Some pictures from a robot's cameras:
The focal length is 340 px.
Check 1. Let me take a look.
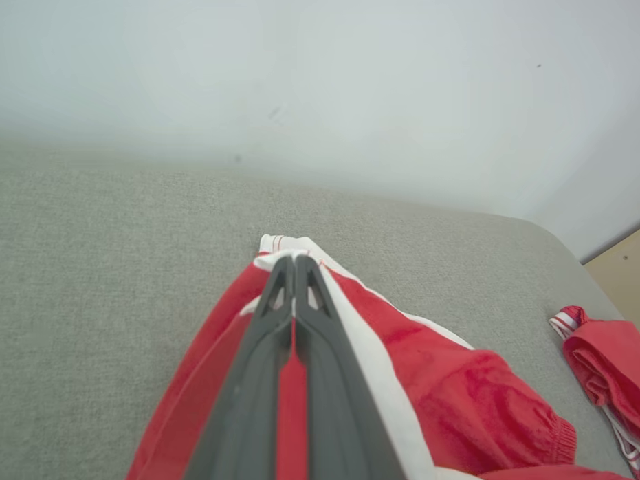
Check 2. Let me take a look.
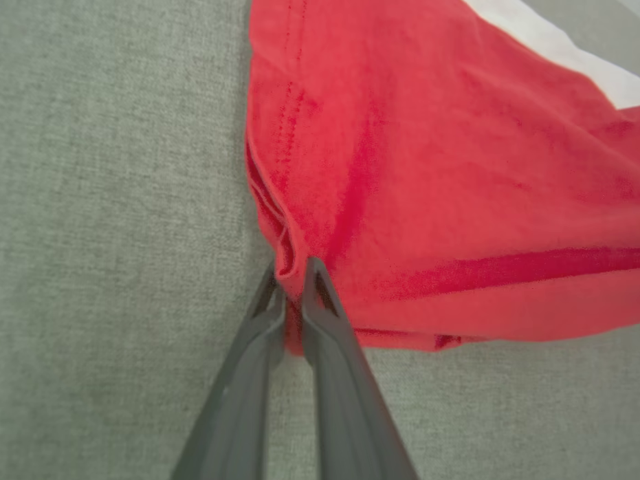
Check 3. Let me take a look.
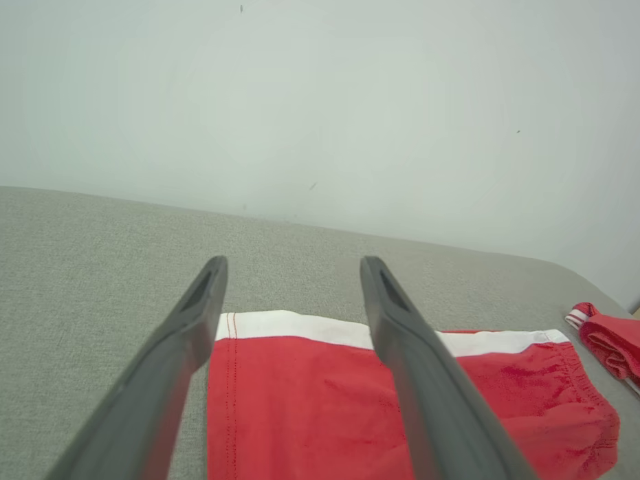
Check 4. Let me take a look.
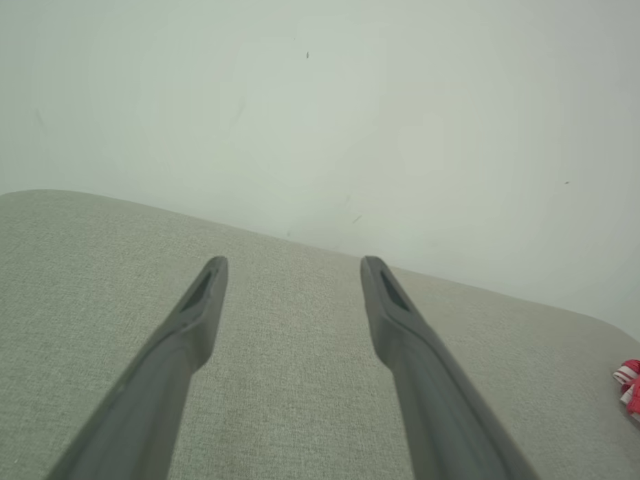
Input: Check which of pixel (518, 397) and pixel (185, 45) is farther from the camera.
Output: pixel (185, 45)
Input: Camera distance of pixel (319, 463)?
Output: 0.209 meters
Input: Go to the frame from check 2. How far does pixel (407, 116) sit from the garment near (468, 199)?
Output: 0.034 meters
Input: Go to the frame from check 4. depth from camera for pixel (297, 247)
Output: 0.457 meters
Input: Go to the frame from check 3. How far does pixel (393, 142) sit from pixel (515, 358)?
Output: 0.434 meters
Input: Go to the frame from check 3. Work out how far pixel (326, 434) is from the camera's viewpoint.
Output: 0.206 meters
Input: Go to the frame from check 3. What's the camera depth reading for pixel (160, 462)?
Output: 0.061 meters
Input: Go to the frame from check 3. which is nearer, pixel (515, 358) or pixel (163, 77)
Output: pixel (515, 358)
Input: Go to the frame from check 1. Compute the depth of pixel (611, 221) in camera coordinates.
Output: 1.026 meters
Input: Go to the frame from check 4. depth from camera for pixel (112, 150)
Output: 0.532 meters
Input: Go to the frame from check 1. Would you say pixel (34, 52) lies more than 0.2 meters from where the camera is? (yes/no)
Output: yes
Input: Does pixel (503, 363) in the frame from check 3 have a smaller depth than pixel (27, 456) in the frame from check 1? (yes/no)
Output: no
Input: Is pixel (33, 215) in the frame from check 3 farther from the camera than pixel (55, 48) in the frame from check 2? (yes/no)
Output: yes
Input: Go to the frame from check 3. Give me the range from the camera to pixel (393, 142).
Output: 0.619 meters
